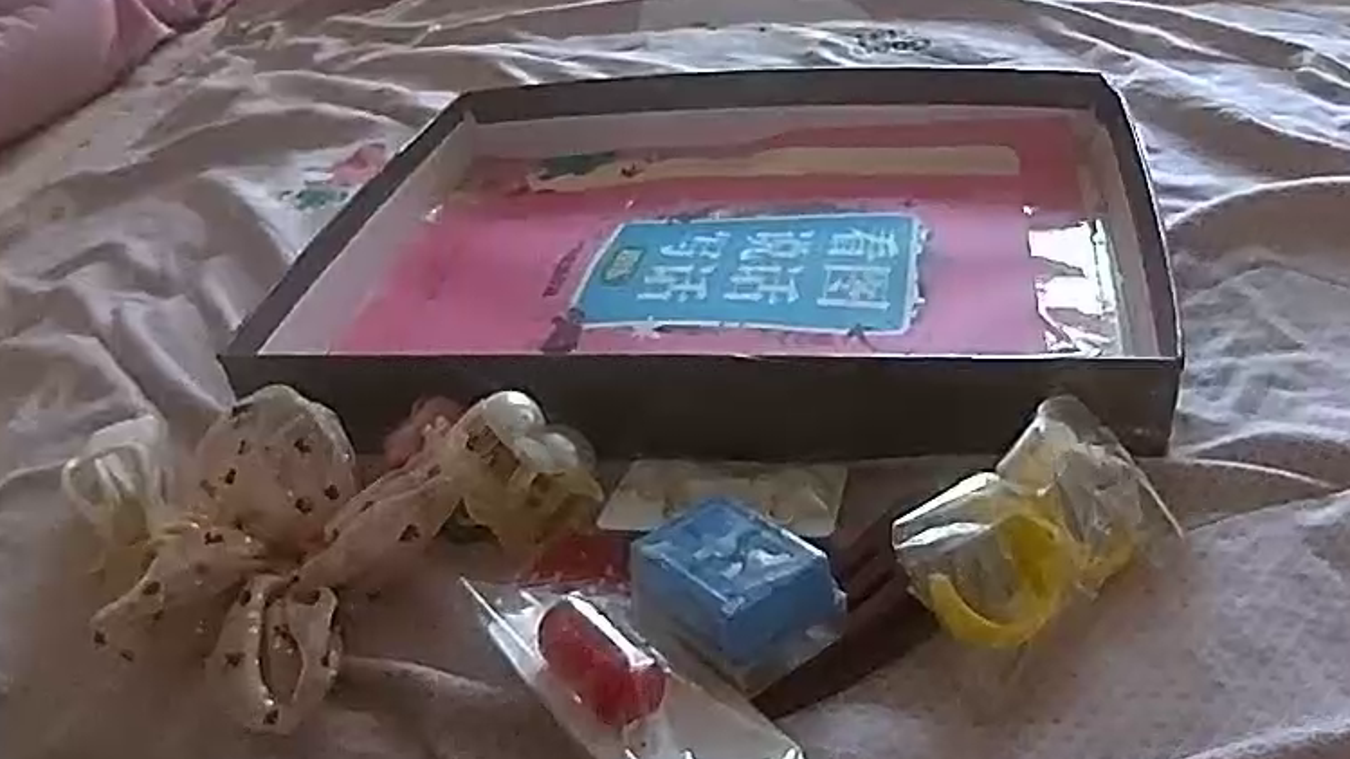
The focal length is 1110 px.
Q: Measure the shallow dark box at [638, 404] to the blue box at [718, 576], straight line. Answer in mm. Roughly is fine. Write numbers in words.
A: eighty-five millimetres
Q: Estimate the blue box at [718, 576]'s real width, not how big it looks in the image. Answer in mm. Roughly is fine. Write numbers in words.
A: forty-six millimetres
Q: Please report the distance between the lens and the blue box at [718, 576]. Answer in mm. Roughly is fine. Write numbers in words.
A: two hundred forty-five millimetres
